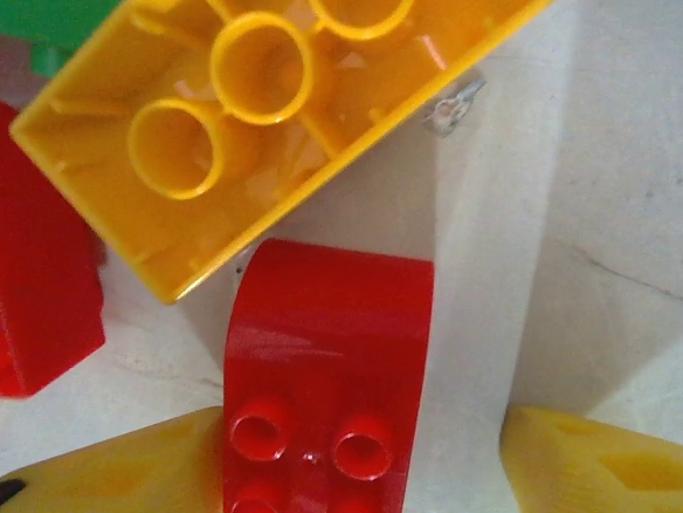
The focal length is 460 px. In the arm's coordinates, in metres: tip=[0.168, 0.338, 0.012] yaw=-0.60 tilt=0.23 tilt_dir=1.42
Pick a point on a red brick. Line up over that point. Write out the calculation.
Red brick: at (329, 383)
Spot straight below the gripper: (374, 429)
Offset right in the image ≈ -0.005 m
Offset up in the image ≈ 0.020 m
Image right, in the arm's axes = (cos(yaw), sin(yaw)) = (cos(-0.60), sin(-0.60)) = (0.825, -0.565)
Image up, in the arm's axes = (-sin(yaw), cos(yaw)) = (0.565, 0.825)
Move = offset right * image right + offset up * image up = -0.005 * (0.825, -0.565) + 0.020 * (0.565, 0.825) = (0.007, 0.019) m
Target = tip + move = (0.168, 0.338) + (0.007, 0.019) = (0.175, 0.357) m
Distance to move = sqrt(0.007^2 + 0.019^2) = 0.02025 m
Already lined up (within 0.02 m)? 0.02025 >= 0.02, so no
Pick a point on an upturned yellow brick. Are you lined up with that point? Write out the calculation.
Upturned yellow brick: at (280, 102)
Spot straight below the gripper: (374, 429)
Offset right in the image ≈ -0.011 m
Offset up in the image ≈ 0.062 m
Image right, in the arm's axes = (cos(yaw), sin(yaw)) = (cos(-0.60), sin(-0.60)) = (0.825, -0.565)
Image up, in the arm's axes = (-sin(yaw), cos(yaw)) = (0.565, 0.825)
Move = offset right * image right + offset up * image up = -0.011 * (0.825, -0.565) + 0.062 * (0.565, 0.825) = (0.026, 0.057) m
Target = tip + move = (0.168, 0.338) + (0.026, 0.057) = (0.194, 0.395) m
Distance to move = sqrt(0.026^2 + 0.057^2) = 0.063 m
Lined up (within 0.02 m)? 0.063 >= 0.02, so no
